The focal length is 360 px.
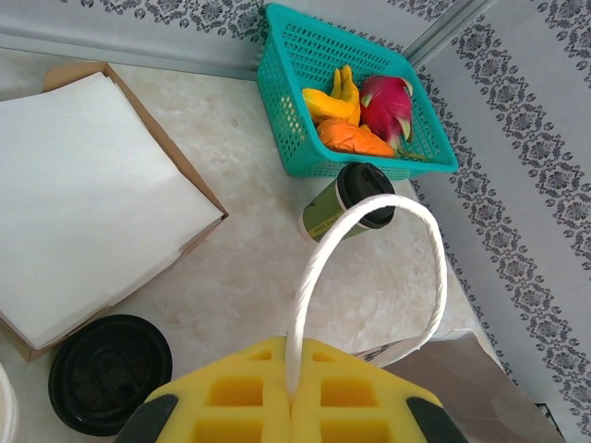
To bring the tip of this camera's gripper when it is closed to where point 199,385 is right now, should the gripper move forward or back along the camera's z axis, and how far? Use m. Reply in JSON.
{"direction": "back", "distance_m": 0.026}

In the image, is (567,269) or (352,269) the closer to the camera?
(352,269)

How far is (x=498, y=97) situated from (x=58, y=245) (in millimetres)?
733

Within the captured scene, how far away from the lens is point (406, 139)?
0.69m

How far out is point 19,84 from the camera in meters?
0.37

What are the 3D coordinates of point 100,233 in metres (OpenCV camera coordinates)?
(-0.168, 0.007, 0.320)

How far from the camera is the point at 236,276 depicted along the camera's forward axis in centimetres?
42.6

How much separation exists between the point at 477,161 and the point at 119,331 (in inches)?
27.19

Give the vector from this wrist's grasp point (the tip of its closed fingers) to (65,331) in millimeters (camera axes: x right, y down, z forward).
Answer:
(-171, 47, 179)

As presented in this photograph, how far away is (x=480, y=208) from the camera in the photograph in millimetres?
721

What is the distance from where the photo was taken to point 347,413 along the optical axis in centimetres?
6.0

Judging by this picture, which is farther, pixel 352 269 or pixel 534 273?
pixel 534 273

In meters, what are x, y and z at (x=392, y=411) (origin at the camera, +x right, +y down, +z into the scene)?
(0.017, 0.031, 0.061)

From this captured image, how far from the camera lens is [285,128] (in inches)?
20.50

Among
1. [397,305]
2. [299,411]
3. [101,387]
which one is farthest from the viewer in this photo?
[397,305]

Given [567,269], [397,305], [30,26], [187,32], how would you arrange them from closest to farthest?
1. [30,26]
2. [187,32]
3. [397,305]
4. [567,269]

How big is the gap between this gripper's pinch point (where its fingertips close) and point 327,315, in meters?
0.40

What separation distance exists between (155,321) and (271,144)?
0.31 metres

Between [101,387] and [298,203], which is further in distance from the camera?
[298,203]

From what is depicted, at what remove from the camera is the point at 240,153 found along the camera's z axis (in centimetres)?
50.9

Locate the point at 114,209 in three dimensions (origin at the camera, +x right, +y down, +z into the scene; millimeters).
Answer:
(-162, -14, 336)

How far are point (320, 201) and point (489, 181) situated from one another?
0.42 meters

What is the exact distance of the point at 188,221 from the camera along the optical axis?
366 millimetres

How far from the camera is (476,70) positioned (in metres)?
0.69

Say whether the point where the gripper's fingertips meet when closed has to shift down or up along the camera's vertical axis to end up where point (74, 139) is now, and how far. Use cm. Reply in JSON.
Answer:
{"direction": "up", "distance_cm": 11.5}

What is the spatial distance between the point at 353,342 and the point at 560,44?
0.59 m

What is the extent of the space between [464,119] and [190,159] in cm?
55.6
